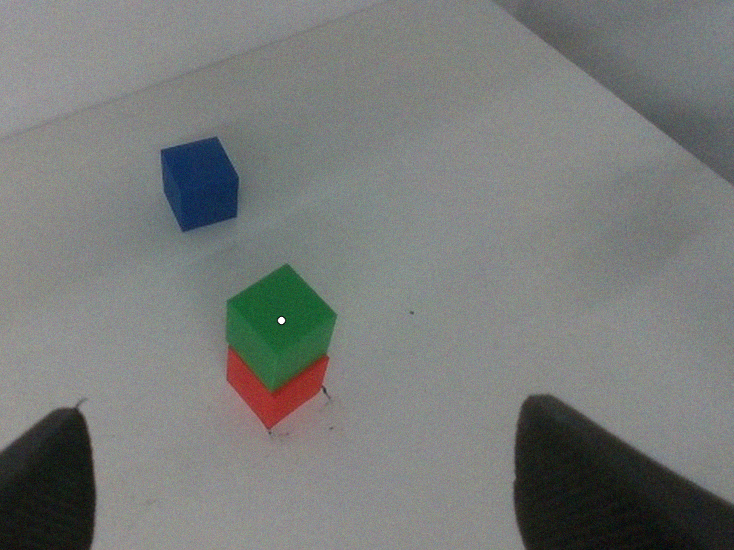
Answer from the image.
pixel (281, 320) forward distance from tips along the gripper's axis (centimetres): 28
